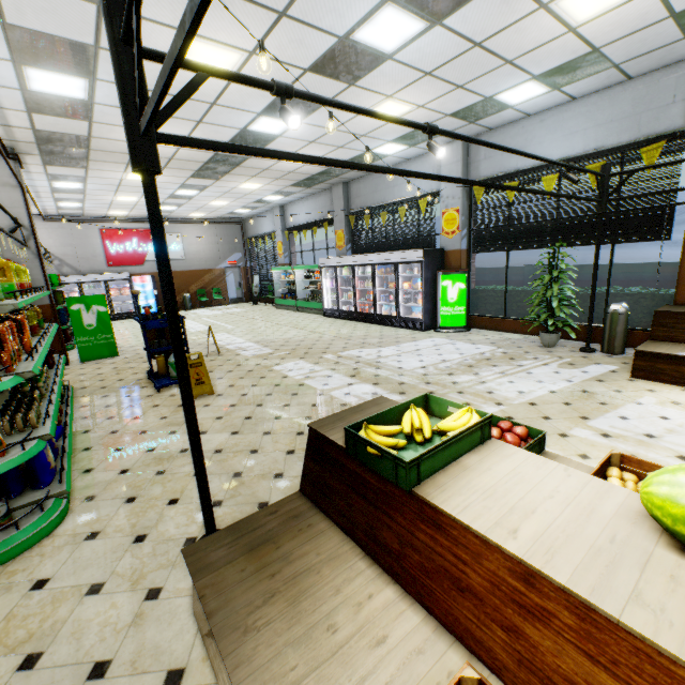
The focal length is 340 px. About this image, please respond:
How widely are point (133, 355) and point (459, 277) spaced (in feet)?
29.6

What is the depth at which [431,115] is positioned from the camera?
728 centimetres

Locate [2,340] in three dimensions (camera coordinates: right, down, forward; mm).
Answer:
(-2887, -14, 2910)

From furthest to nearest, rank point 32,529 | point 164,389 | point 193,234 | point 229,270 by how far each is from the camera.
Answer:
point 229,270 > point 193,234 > point 164,389 > point 32,529

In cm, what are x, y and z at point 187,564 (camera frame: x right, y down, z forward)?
(-88, 126, 195)

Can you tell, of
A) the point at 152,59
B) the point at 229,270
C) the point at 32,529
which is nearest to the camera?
the point at 152,59

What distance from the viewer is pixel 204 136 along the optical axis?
7625 mm

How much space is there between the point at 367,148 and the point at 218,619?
4.44 metres

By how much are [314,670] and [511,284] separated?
1838 cm

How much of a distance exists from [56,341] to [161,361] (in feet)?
12.6

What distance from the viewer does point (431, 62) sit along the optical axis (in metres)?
5.31

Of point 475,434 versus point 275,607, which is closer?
point 275,607

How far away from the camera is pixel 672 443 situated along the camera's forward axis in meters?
3.62

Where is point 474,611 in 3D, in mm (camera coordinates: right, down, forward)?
(551, 1122, 1428)

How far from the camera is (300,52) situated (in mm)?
4852

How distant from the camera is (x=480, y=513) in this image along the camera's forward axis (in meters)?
1.52

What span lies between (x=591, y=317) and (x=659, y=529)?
21.8 feet

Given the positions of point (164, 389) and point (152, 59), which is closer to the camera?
point (152, 59)

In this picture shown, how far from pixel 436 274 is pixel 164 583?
359 inches

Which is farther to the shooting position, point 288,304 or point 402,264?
point 288,304

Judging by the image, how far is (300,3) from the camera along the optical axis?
394 cm

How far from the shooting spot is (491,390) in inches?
210

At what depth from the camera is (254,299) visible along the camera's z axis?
20000mm
